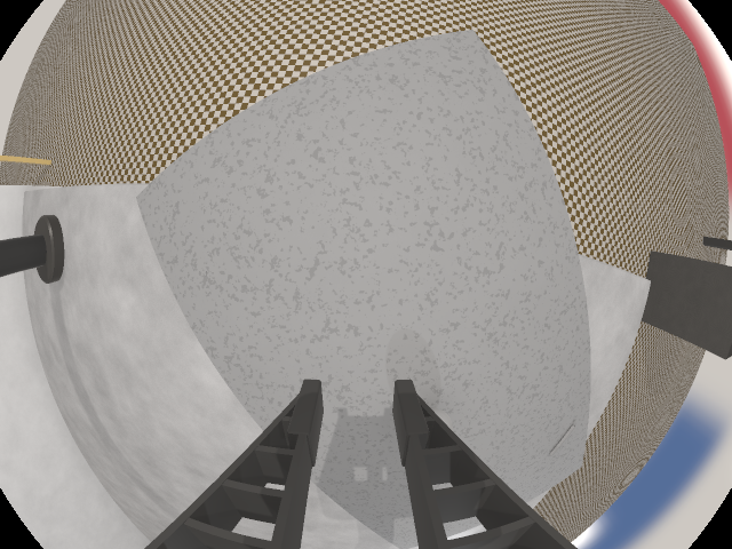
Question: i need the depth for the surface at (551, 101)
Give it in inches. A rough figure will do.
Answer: 30 inches.

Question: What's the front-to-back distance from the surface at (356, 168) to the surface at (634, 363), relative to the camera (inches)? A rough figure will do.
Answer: 34 inches.

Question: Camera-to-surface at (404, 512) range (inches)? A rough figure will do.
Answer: 9 inches.

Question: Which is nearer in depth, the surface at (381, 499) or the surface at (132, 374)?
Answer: The surface at (132, 374).

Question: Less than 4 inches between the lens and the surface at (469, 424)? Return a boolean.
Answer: False

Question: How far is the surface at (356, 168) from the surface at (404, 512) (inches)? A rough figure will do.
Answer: 15 inches.

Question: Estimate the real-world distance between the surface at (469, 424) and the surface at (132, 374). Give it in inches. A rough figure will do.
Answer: 14 inches.

